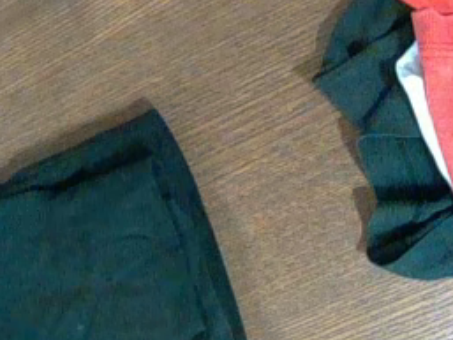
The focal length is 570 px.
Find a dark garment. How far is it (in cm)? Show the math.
Location: (416, 242)
Endpoints: (351, 3), (425, 279)
Size in the image = sqrt((425 - 351)**2 + (279 - 3)**2) = 286 px
Physical size ~ 14.9 cm
Distance from the camera = focal length * physical size / size in the image = 570 * 14.9 / 286 = 29.7 cm
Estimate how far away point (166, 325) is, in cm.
31.7
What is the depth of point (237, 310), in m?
0.313
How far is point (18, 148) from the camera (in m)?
0.345
